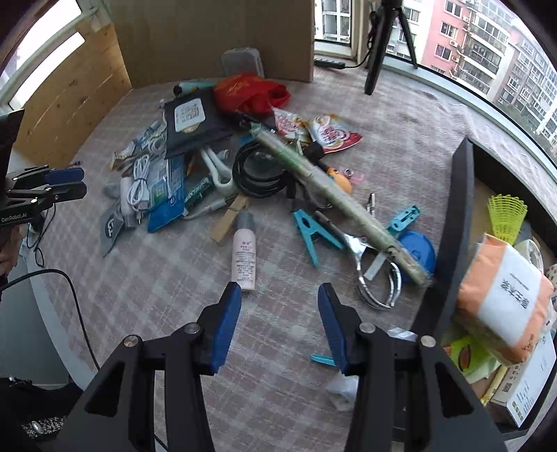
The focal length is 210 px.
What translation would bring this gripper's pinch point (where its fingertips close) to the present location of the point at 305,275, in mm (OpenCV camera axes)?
(22, 1, 53)

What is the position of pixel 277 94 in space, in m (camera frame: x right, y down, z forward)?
(-0.002, -0.190, 0.252)

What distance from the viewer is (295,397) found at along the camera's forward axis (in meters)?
0.144

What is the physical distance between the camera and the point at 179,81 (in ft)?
1.176

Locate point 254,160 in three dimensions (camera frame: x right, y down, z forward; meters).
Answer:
(-0.025, -0.071, 0.203)

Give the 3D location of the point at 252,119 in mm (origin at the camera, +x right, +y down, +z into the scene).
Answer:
(-30, -127, 217)

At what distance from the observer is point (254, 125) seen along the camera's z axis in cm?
18.3

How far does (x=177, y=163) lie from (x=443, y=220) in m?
0.313

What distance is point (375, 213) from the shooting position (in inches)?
7.63

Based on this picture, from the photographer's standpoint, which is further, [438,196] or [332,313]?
[438,196]

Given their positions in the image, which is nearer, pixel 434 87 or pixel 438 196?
pixel 438 196

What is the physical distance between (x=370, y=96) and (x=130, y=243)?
39.6 cm

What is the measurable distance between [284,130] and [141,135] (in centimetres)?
24.7

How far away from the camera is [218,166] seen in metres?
0.204

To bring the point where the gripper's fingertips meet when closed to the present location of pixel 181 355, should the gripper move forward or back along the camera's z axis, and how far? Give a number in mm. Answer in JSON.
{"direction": "back", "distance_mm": 71}

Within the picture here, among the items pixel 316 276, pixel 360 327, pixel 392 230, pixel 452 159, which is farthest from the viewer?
pixel 452 159

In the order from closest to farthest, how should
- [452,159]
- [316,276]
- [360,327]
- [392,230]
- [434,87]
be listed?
[360,327] → [392,230] → [316,276] → [452,159] → [434,87]

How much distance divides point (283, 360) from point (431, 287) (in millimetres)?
143

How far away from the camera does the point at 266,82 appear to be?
9.73 inches

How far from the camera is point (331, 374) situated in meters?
0.148

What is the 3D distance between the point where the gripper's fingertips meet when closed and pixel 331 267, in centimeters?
6.9

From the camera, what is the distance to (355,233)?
0.604 ft

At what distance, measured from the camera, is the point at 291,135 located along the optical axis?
0.213 m

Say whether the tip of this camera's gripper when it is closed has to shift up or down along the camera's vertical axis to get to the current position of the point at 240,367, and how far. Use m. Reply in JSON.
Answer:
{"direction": "down", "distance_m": 0.083}

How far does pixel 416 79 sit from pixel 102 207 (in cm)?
60.1

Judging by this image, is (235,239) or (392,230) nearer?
(392,230)

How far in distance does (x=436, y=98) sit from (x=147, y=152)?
485 millimetres
